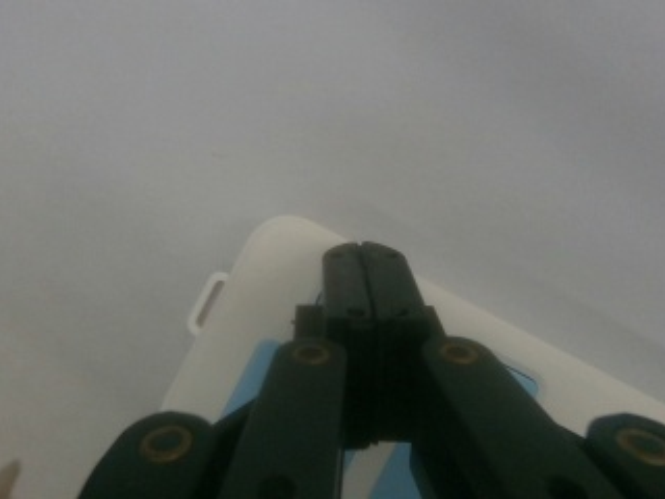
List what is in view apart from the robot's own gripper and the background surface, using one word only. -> Panel
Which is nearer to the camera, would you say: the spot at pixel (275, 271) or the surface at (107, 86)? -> spot at pixel (275, 271)
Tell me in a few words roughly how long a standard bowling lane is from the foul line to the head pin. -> About 60 feet (18 metres)
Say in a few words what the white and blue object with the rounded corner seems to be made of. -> Smooth, hard plastic
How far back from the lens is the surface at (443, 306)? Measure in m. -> 0.116
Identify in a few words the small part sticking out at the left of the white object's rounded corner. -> A small white loop
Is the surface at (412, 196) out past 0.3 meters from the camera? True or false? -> false
